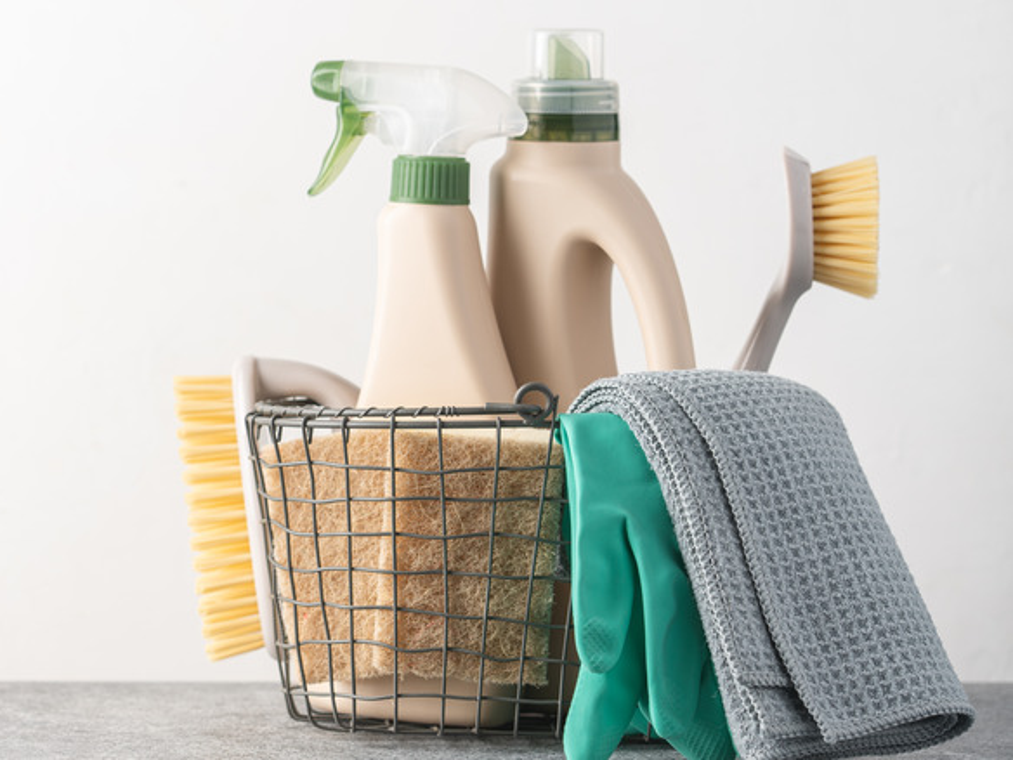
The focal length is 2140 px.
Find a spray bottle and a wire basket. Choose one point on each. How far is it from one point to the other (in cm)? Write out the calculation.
Spray bottle: pixel (425, 301), depth ≈ 85.7 cm
Wire basket: pixel (417, 564), depth ≈ 82.4 cm
Offset in the image plane ≈ 10.3 cm
Depth offset = 85.7 - 82.4 = 3.3 cm
Straight-line distance = √(offset in the image plane² + depth offset²) = √(10.3² + 3.3²) = 10.8 cm
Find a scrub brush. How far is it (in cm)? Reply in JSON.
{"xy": [236, 491], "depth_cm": 93.3}
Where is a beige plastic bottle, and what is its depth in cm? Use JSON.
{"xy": [576, 248], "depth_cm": 88.0}
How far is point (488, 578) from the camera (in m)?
0.820
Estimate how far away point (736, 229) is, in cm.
116.0
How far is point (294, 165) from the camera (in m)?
1.165
